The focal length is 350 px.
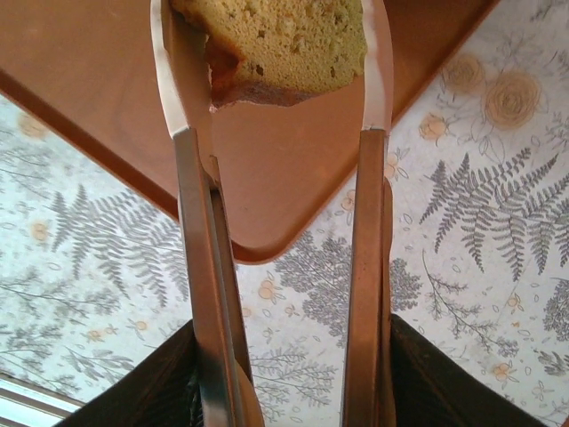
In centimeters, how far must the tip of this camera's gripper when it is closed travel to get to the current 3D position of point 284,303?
18.9

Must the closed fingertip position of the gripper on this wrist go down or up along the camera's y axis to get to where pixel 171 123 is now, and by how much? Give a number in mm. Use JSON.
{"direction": "up", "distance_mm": 58}

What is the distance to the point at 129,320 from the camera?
0.285 m

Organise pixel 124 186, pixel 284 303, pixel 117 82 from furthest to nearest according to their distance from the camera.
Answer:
1. pixel 284 303
2. pixel 124 186
3. pixel 117 82

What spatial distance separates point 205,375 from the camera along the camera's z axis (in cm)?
7.6

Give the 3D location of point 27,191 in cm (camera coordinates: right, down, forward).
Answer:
(-19.4, -1.9, 25.7)

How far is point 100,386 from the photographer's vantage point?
30.1cm

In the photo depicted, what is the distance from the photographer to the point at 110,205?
10.22 inches

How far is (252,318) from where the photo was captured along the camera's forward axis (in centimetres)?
28.4

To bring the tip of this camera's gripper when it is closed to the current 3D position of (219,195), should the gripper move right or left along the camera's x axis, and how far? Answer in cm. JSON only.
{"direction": "left", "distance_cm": 2.0}

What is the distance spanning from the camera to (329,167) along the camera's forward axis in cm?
24.9

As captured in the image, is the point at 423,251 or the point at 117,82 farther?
the point at 423,251

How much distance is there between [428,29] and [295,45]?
16.4cm

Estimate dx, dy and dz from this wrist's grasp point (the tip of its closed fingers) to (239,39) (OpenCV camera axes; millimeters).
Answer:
(-17, -88, 13)

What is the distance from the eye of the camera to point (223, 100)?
0.388ft

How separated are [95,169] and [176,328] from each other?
141 mm

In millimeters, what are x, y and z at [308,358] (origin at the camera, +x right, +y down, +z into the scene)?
(19, 120, 294)

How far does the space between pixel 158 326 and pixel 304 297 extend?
0.123 meters

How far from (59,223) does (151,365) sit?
0.812ft

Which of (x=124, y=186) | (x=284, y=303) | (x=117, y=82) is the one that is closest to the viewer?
(x=117, y=82)

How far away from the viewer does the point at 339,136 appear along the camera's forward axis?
244 millimetres

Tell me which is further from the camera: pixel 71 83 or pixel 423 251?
pixel 423 251

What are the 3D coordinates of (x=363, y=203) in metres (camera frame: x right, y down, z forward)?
(0.019, -0.003, 0.086)

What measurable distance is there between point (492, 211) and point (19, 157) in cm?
35.5

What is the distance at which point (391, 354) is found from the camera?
3.13 inches

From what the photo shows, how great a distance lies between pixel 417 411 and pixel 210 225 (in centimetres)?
6.0
